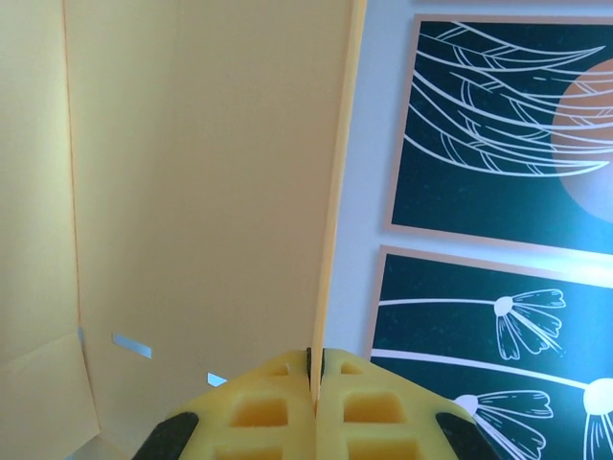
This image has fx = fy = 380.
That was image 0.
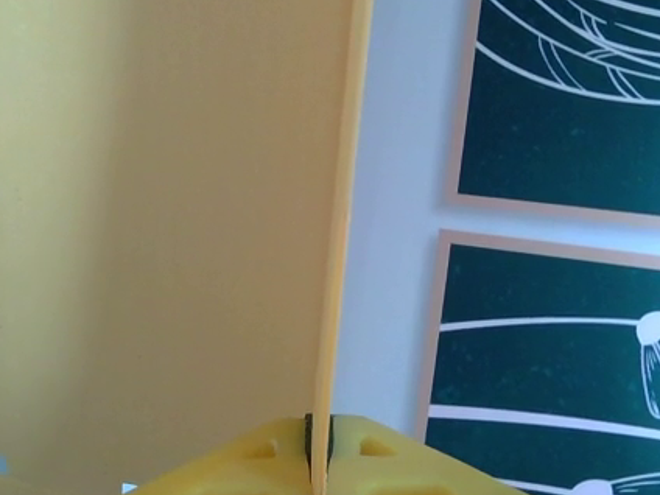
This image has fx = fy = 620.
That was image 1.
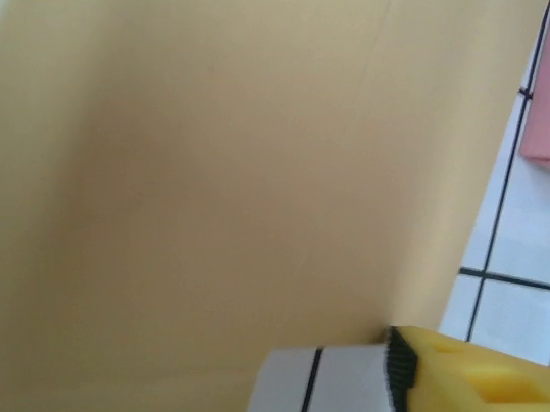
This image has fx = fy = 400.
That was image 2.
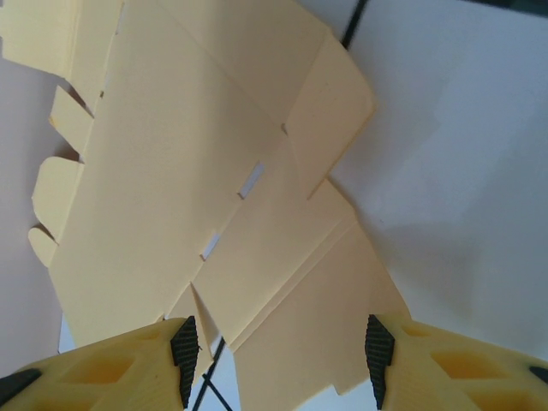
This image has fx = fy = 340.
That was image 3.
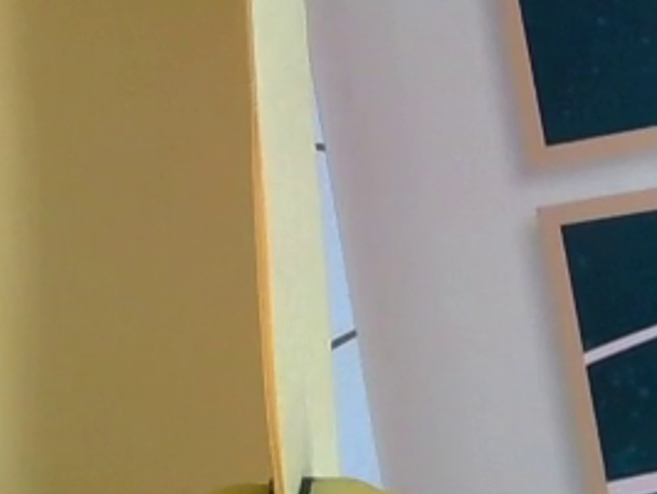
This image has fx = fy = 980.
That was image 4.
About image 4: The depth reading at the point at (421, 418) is 55.6 centimetres.
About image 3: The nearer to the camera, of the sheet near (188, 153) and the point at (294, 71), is the point at (294, 71).
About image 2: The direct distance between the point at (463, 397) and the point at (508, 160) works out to 18.6 centimetres.
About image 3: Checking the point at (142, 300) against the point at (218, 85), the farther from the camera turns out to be the point at (142, 300).
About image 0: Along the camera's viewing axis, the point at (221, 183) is 10.7 centimetres out.
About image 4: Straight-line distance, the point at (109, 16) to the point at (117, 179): 2.7 centimetres.
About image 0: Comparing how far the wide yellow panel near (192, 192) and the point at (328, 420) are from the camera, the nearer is the point at (328, 420).
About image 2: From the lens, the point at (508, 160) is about 21.2 centimetres away.
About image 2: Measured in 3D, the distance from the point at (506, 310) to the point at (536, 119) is 10.8 centimetres.
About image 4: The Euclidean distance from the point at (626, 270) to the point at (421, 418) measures 13.8 centimetres.
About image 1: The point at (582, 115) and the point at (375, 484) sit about 50.6 centimetres from each other.
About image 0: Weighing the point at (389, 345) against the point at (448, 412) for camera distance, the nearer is the point at (448, 412).
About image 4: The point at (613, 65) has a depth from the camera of 52.3 centimetres.
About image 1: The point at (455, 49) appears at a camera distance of 53.4 centimetres.
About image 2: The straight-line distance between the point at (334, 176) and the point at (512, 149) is 12.8 centimetres.
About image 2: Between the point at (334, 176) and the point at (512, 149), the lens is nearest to the point at (334, 176).
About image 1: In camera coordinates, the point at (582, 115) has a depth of 51.4 centimetres.
